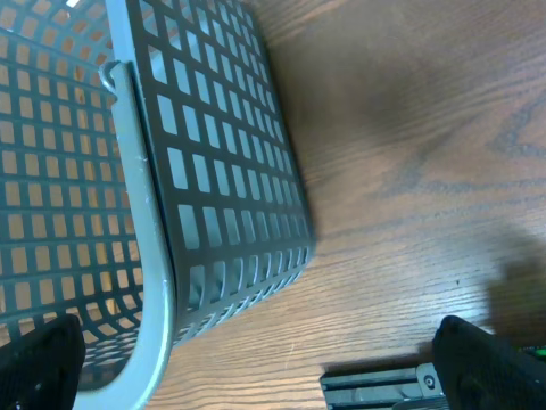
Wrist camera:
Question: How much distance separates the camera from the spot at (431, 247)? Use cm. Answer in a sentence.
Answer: The picture puts the spot at (431, 247) at a depth of 36.1 cm.

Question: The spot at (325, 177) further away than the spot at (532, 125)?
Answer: Yep.

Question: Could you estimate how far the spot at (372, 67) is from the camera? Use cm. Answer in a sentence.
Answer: The distance from the camera to the spot at (372, 67) is 39.6 cm.

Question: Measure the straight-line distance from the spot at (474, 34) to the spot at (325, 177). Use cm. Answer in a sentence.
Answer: Between the spot at (474, 34) and the spot at (325, 177), the distance is 19.3 cm.

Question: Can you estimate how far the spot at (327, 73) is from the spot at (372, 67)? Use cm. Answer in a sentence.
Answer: The real-world distance between the spot at (372, 67) and the spot at (327, 73) is approximately 5.1 cm.

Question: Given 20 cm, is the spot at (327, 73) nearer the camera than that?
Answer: Nope.

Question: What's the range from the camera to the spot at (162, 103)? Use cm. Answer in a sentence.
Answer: Along the camera's viewing axis, the spot at (162, 103) is 20.8 cm out.

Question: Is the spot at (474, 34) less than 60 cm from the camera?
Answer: Yep.

